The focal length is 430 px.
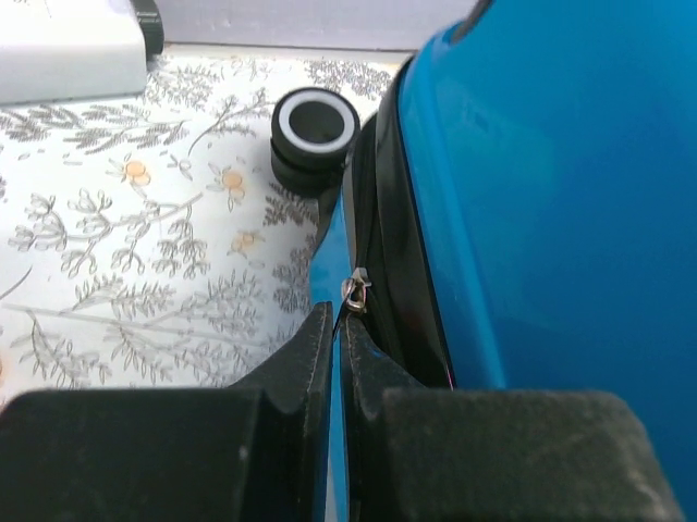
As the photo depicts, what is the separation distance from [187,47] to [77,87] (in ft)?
0.299

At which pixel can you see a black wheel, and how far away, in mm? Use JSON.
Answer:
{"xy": [314, 124], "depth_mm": 259}

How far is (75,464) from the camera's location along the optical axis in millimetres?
30

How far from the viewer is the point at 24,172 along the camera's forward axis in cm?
23.4

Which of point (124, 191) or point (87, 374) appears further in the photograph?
point (124, 191)

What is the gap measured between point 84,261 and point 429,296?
19.1 centimetres

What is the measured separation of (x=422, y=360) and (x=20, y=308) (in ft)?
0.649

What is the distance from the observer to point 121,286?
22.8 cm

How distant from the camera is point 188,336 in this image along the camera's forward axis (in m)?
0.229

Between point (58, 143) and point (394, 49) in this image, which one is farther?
point (394, 49)

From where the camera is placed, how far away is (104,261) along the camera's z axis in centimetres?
23.0

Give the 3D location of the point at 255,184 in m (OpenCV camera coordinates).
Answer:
(-0.056, -0.053, 0.283)

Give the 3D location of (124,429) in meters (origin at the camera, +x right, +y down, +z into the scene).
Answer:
(-0.016, 0.012, 0.032)

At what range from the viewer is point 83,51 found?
236 mm

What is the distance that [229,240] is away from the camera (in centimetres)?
26.0

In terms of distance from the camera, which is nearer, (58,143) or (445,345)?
(445,345)

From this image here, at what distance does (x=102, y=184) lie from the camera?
24.7cm

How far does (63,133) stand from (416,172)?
22.4 cm
